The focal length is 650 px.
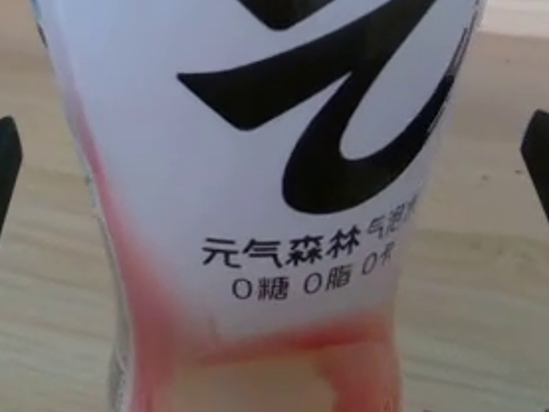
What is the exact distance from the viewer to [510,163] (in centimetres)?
29.8

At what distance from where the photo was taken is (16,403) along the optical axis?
7.68 inches

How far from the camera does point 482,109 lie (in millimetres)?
337

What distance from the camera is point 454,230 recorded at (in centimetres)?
26.2

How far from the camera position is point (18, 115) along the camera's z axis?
339 millimetres

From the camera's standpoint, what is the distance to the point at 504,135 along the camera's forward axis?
0.318m

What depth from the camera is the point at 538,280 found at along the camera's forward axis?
241 mm

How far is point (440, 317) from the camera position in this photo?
0.226 m
